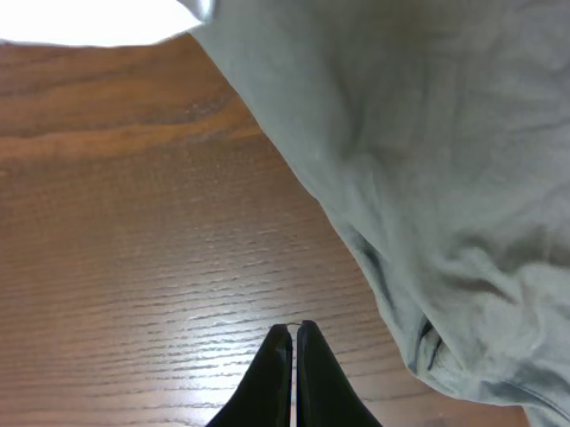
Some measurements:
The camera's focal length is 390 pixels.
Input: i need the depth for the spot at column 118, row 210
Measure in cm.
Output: From the viewpoint of this photo, the spot at column 118, row 210 is 23.3 cm away.
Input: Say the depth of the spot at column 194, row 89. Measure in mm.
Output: The distance between the lens and the spot at column 194, row 89 is 222 mm.
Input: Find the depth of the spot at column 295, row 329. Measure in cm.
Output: The camera is separated from the spot at column 295, row 329 by 22.5 cm.
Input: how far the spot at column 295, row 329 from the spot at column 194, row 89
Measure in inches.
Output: From the spot at column 295, row 329 to the spot at column 194, row 89 it is 5.9 in.
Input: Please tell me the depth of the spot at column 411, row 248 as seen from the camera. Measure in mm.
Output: From the viewpoint of this photo, the spot at column 411, row 248 is 196 mm away.
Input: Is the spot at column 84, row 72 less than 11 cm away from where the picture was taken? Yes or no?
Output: No.
